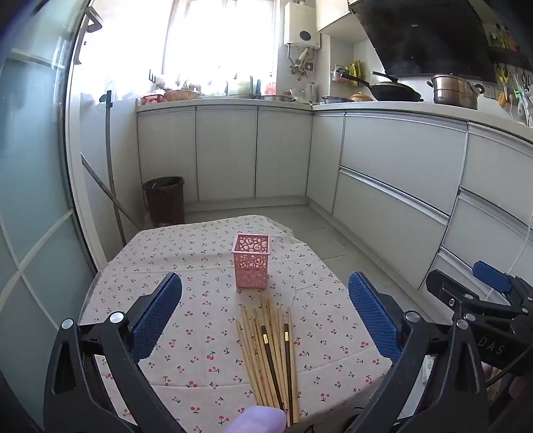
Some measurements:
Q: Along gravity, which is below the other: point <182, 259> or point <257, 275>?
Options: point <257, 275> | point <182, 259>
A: point <182, 259>
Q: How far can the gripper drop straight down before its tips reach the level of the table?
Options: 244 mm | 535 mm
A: 244 mm
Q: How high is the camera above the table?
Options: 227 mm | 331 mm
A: 331 mm
